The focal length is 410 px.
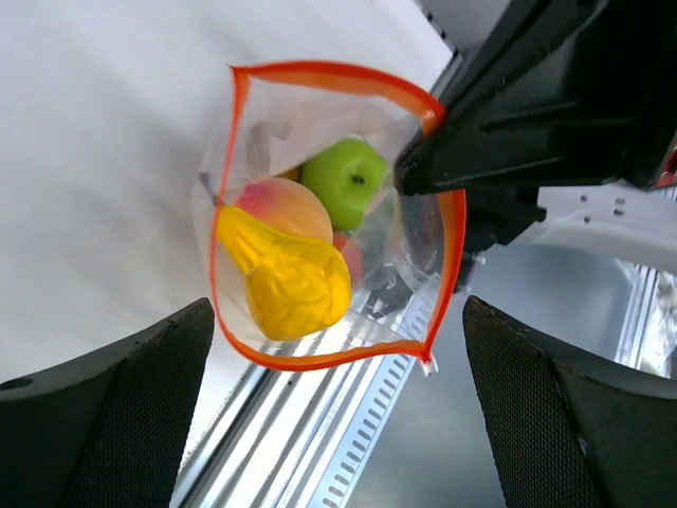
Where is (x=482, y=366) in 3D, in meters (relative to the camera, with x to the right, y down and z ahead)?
(0.044, 0.034, 0.130)

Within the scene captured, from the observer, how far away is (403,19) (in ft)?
1.65

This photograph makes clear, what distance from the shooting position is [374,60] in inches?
18.46

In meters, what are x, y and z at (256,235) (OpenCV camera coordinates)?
(-0.043, -0.011, 0.205)

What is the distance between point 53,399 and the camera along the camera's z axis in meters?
0.07

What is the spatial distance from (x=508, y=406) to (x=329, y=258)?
4.96 inches

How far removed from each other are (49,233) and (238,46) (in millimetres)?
229

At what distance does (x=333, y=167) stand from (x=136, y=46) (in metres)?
0.19

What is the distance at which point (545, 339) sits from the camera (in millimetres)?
104

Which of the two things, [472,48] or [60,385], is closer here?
[60,385]

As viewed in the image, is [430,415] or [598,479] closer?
[598,479]

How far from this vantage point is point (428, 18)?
545mm

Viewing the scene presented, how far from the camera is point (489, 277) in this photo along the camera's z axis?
1.742 feet

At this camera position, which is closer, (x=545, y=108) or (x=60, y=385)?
(x=60, y=385)

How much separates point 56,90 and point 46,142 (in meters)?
0.04

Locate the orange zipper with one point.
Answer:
(317, 358)

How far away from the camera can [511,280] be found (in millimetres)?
555

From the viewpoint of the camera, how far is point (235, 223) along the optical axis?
0.670ft
